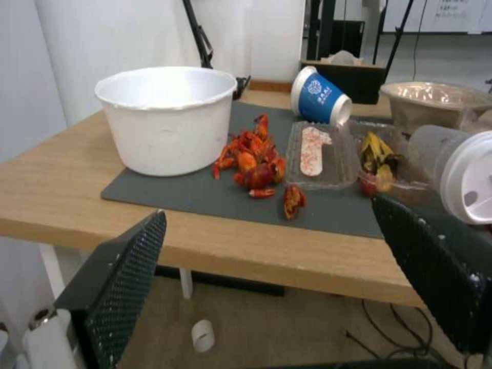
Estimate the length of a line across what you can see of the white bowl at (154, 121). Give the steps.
Actual span ≈ 16.7 cm
Edge pixels: (107, 121), (229, 121)
Span in the image = 229 - 107 = 122 px
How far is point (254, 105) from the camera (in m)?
0.606
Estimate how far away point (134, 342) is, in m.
0.935
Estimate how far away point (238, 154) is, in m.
0.368
